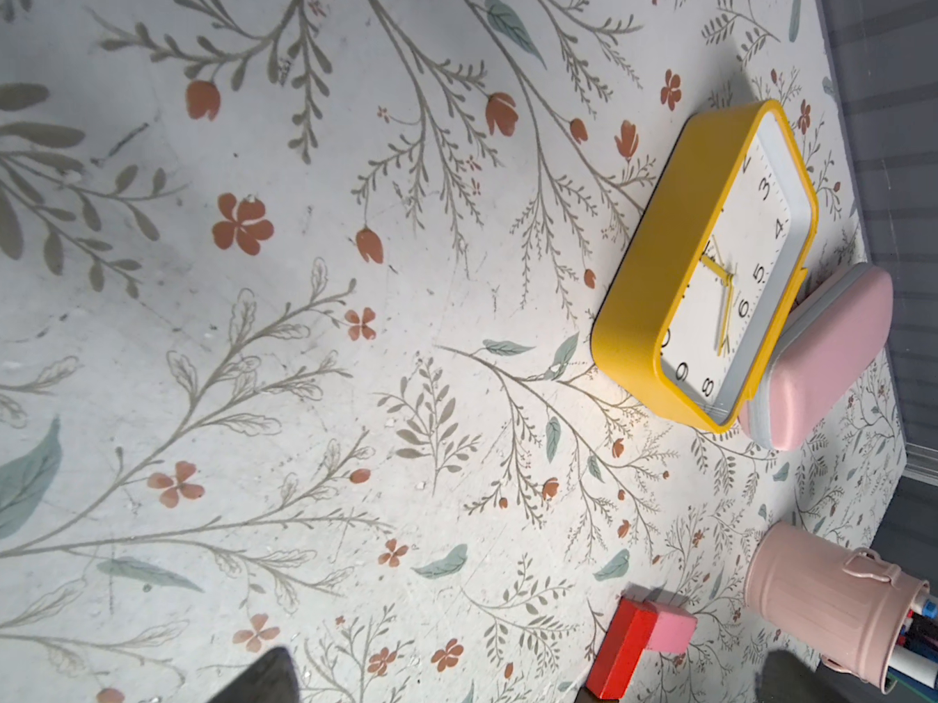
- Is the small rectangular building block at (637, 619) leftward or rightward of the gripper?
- Right
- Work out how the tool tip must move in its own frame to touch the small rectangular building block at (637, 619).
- Right: 6.9 centimeters / down: 16.6 centimeters / forward: 15.4 centimeters
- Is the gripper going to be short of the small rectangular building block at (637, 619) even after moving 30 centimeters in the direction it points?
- No
